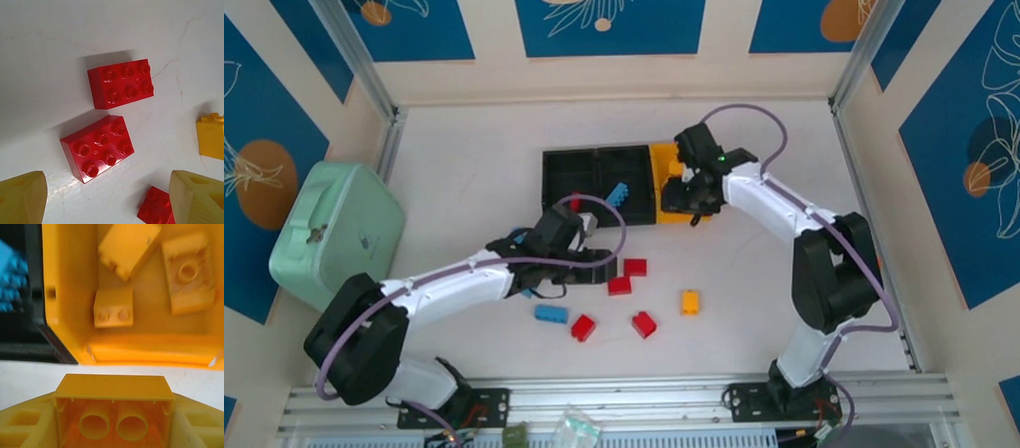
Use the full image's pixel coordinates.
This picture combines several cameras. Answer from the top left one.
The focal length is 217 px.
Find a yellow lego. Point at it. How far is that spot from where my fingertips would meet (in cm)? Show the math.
Where the fingertips would meet: pixel (107, 182), depth ≈ 9.4 cm
Yellow lego: pixel (219, 135), depth ≈ 21.7 cm
Ahead = object depth - fingertip depth = 21.7 - 9.4 = 12.3 cm
Right of the fingertips ≈ 11.5 cm
Down from the fingertips ≈ -0.1 cm
Straight-line distance = √(ahead² + right² + down²) = √(12.3² + 11.5² + (-0.1)²) = 16.8 cm
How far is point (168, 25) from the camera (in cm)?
21.6
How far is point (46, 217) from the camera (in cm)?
15.5
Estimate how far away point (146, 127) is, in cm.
20.2
